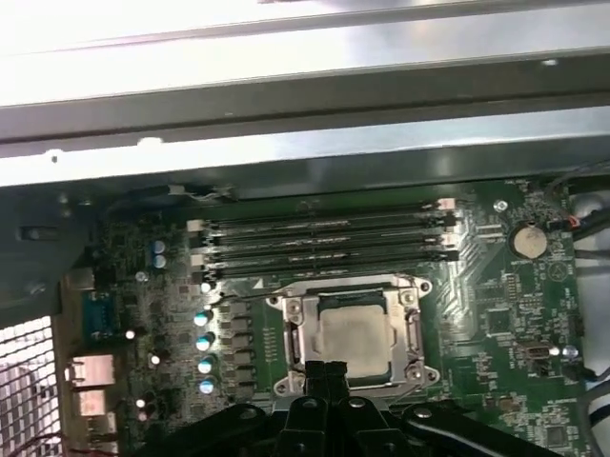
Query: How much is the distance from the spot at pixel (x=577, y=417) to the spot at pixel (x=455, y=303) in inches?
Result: 4.1 inches
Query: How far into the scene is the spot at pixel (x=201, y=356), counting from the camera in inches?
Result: 9.3 inches
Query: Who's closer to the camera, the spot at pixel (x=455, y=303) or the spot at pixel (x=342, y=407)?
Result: The spot at pixel (x=342, y=407)
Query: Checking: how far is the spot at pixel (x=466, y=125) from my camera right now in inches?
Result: 3.4 inches
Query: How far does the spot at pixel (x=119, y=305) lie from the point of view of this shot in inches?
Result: 9.3 inches
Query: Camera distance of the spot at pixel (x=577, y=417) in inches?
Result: 9.2 inches
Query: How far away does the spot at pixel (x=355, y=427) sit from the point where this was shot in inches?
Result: 4.0 inches
